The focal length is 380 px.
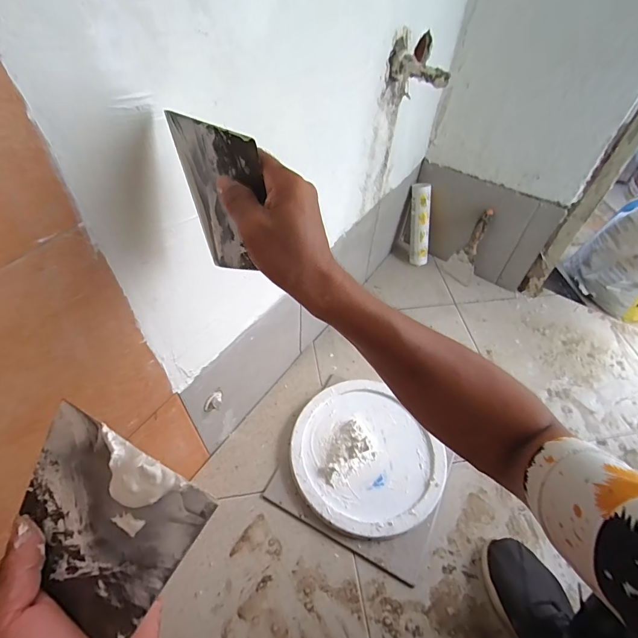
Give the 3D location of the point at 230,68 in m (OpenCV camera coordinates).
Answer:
(-0.083, -0.237, 0.361)

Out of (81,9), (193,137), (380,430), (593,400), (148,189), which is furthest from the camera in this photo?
(593,400)

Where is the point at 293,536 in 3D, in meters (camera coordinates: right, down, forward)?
(-0.045, 0.388, 0.679)

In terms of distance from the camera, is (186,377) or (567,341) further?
(567,341)

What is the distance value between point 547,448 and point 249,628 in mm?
571

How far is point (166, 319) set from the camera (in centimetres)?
45.0

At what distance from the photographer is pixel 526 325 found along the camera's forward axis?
103.3cm

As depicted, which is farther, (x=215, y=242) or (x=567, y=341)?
(x=567, y=341)

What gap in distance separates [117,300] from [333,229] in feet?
1.53

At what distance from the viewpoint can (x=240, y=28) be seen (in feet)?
1.16

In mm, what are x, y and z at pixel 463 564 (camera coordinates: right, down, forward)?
(254, 433, 672)

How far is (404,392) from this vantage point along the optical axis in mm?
347

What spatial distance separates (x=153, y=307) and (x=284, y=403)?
1.574 ft

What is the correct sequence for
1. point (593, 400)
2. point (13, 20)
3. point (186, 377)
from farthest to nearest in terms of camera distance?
point (593, 400) → point (186, 377) → point (13, 20)

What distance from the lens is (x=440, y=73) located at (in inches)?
23.48

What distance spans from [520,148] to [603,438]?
67.6cm

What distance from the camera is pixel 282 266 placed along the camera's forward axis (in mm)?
284

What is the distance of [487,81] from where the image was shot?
83.0 cm

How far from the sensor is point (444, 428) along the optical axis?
35.1 centimetres

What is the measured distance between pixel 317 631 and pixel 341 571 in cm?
8.8

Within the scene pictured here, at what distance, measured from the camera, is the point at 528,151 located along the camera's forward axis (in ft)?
2.82

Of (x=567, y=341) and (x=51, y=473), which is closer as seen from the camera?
(x=51, y=473)

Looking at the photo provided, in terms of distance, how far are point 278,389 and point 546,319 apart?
0.76 metres
